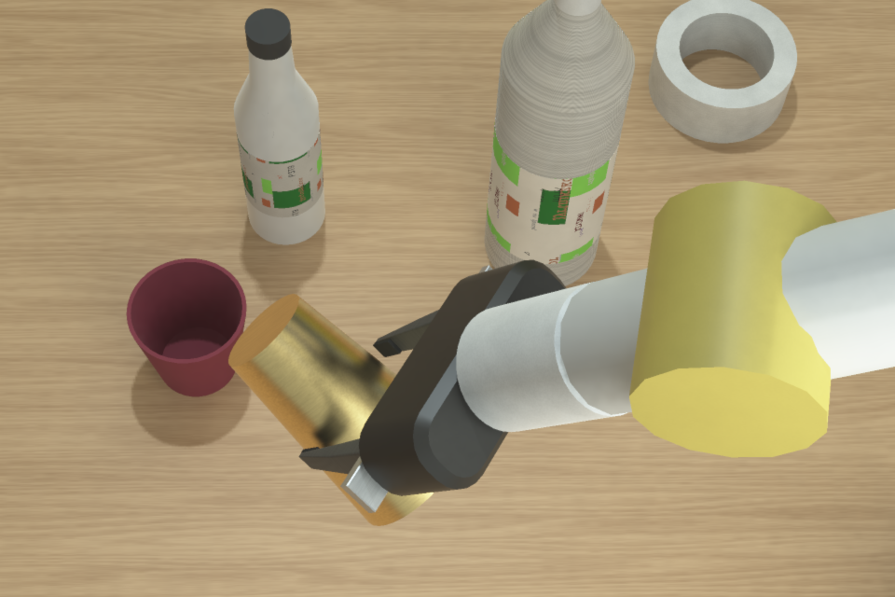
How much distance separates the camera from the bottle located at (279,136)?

1.17 m

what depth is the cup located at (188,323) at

1.25 m

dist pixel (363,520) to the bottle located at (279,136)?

0.28 m

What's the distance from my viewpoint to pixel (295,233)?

1.28 m

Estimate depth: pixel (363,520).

1.19 m

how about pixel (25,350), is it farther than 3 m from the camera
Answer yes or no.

no

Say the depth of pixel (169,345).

1.25 m

